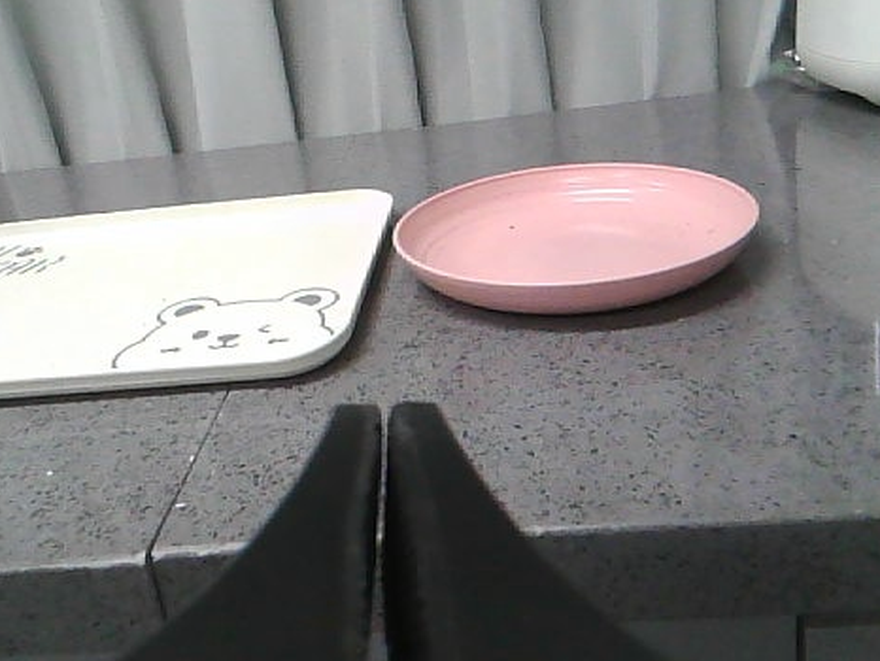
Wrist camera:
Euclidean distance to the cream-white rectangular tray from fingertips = 446 mm
